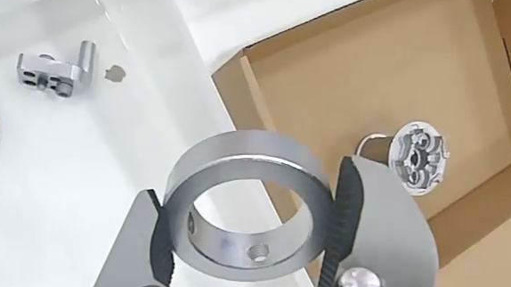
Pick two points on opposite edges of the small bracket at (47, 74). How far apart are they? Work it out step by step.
Physical size ≈ 4.5 cm
Edges: (19, 81), (92, 65)
Apparent size = sqrt((92 - 19)^2 + (81 - 65)^2) = 75 px
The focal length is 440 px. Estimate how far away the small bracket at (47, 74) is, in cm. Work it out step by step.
Depth = focal length * physical size / apparent size = 440 * 4.5 / 75 = 26.4 cm
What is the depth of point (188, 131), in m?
0.315
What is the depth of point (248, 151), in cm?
11.4
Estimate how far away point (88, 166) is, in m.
0.291
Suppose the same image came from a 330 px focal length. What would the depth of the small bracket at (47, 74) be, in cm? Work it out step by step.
Depth = focal length * physical size / apparent size = 330 * 4.5 / 75 = 19.8 cm
